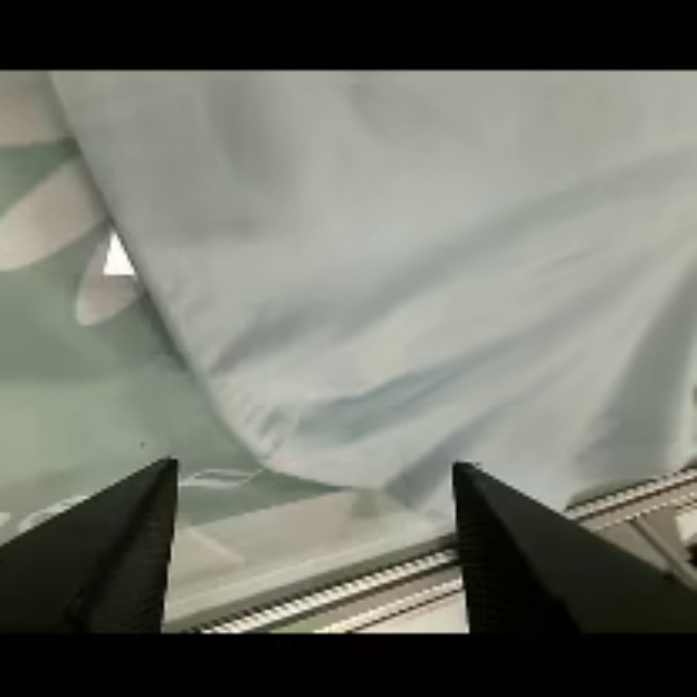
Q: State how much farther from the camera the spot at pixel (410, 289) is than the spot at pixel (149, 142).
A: ~6.8 centimeters
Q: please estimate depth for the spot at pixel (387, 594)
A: ~32.5 centimeters
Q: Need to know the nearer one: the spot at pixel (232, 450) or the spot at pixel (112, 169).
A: The spot at pixel (112, 169)
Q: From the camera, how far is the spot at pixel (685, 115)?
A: ~23.1 centimeters
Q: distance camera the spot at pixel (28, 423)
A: ~17.1 centimeters
